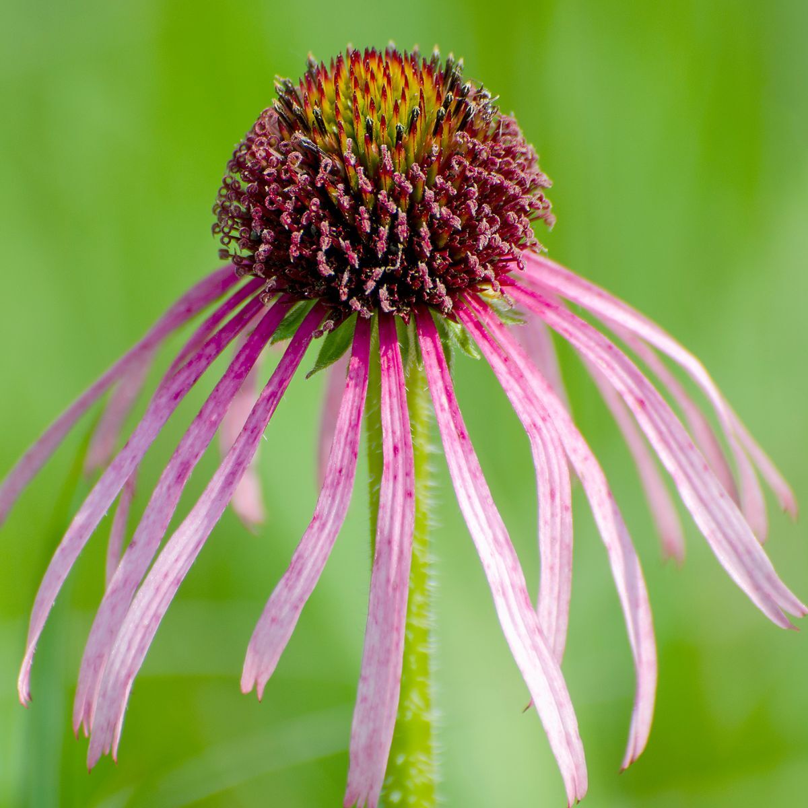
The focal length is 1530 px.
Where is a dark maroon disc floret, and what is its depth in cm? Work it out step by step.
Position in the image: (380, 186)
Edges: (218, 198), (545, 176)
Size in the image = √((545 - 218)² + (198 - 176)²) = 328 px
True size ≈ 3.1 cm
Depth = focal length × true size / size in the image = 1530 × 3.1 / 328 = 14.5 cm
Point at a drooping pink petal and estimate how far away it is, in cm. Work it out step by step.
Position in the image: (505, 569)
Edges: (416, 319), (582, 796)
Size in the image = √((582 - 416)² + (796 - 319)²) = 505 px
True size ≈ 4.0 cm
Depth = focal length × true size / size in the image = 1530 × 4.0 / 505 = 12.1 cm
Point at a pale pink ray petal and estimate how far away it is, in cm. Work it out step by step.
Position in the image: (605, 528)
Edges: (476, 301), (647, 741)
Size in the image = √((647 - 476)² + (741 - 301)²) = 472 px
True size ≈ 4.0 cm
Depth = focal length × true size / size in the image = 1530 × 4.0 / 472 = 13.0 cm
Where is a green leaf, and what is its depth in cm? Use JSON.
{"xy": [334, 345], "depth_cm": 13.7}
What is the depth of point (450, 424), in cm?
13.1
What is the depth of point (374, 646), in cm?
11.7
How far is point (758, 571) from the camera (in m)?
0.13
